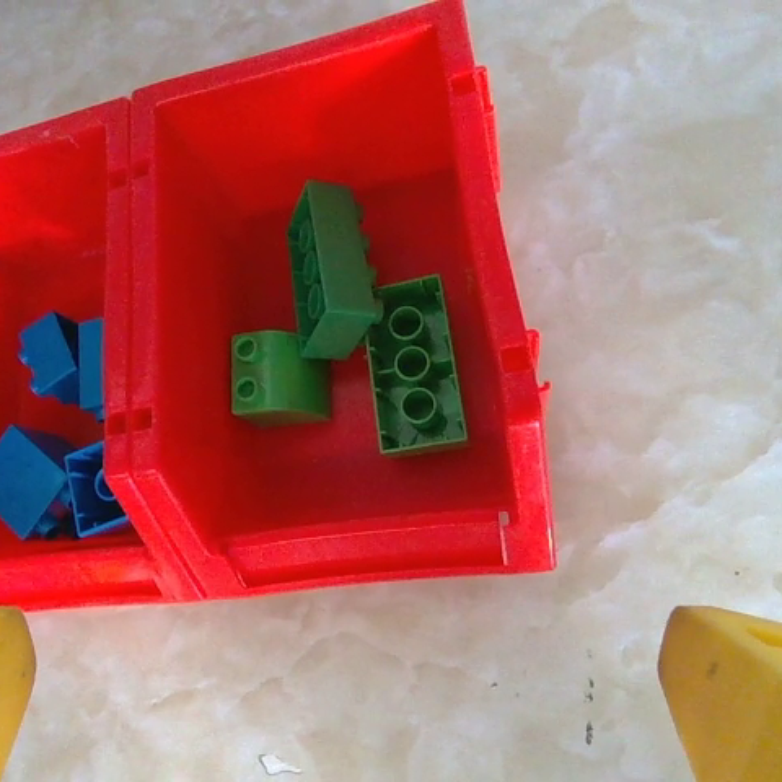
If the six-stud blue brick at x=23, y=481 should be pushed toward the green lego at x=414, y=375, do the fingers go on its left or right side in the camera image?
=> left
Which way, right or left, should the robot turn its wrist to bring the six-stud blue brick at x=23, y=481 to the middle of the picture?
=> left
